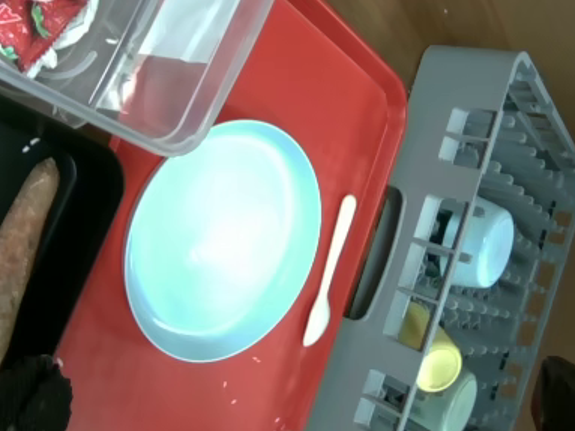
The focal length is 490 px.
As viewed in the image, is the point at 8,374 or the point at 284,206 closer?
the point at 8,374

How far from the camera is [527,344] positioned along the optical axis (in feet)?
2.690

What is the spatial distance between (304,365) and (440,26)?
40.0 cm

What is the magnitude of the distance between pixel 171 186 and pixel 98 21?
4.44 inches

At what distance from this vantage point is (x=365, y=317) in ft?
1.664

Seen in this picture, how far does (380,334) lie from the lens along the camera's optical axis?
0.493m

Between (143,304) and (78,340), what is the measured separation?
46mm

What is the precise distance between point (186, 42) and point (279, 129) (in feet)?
0.448

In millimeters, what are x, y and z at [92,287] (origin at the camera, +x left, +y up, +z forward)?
(123, -46, 312)

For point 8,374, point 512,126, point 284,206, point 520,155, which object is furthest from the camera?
point 520,155

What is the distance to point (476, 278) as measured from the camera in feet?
1.829

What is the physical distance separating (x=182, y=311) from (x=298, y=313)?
0.139m

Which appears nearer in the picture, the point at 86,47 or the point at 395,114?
the point at 86,47

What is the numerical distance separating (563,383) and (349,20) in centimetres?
40.4

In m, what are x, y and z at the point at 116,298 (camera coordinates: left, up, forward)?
(0.113, -0.055, 0.326)

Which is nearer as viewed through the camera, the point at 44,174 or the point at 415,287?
the point at 44,174

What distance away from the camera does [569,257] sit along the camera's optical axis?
3.122 ft

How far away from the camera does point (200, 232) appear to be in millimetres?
363

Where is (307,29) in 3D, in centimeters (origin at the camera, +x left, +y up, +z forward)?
(-1.6, 15.2, 39.4)

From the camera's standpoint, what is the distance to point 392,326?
19.24 inches

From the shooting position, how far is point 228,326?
1.336ft

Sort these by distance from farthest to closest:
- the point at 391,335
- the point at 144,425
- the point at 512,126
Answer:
1. the point at 512,126
2. the point at 391,335
3. the point at 144,425

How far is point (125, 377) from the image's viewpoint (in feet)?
1.134
